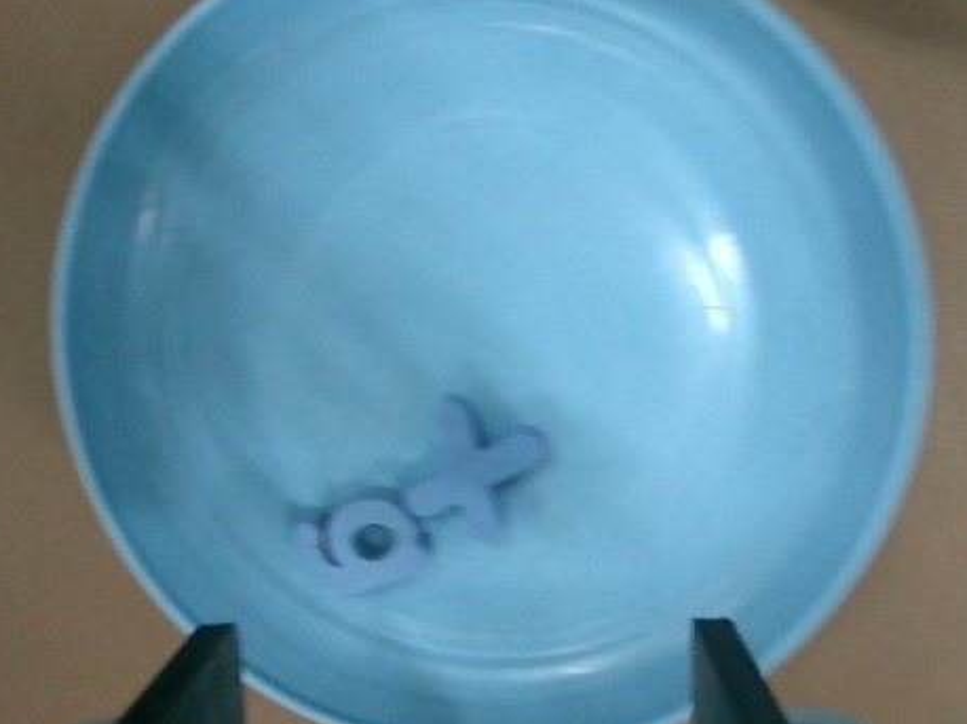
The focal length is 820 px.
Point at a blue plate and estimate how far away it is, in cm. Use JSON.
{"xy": [490, 155], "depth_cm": 20.3}
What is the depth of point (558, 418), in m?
0.212
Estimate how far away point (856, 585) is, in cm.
21.8
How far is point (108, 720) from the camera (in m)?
0.239
